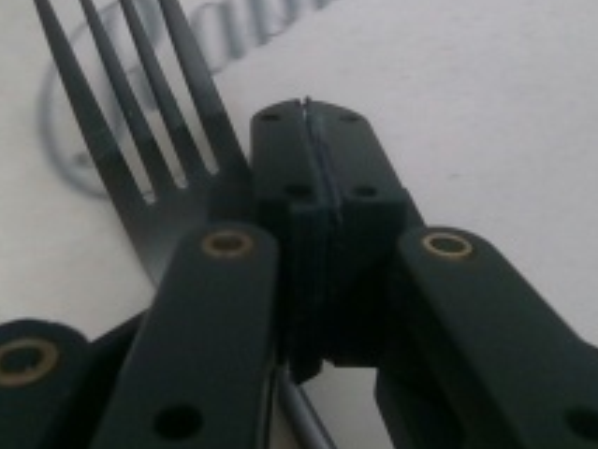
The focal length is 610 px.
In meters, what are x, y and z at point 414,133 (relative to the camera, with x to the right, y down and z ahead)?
(0.021, -0.017, 0.116)

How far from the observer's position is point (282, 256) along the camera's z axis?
0.084 meters

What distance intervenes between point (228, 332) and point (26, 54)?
0.217 feet

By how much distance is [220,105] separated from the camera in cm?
10.6

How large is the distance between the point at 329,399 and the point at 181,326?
0.156ft

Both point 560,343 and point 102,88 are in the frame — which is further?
point 102,88

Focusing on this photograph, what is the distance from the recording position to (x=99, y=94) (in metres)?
0.102

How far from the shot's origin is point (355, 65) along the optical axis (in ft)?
0.373

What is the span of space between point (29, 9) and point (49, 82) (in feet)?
0.042

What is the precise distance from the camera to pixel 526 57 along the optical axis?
0.122 meters

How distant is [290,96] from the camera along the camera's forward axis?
0.110 m

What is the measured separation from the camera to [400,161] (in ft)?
0.375

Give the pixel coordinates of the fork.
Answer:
[178, 214]

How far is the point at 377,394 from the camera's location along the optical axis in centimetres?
9.1

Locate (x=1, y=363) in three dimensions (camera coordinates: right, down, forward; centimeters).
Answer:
(-3.0, 1.4, 6.0)

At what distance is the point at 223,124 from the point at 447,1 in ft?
0.167

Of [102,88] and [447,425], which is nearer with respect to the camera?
[447,425]

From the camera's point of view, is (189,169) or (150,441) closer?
(150,441)
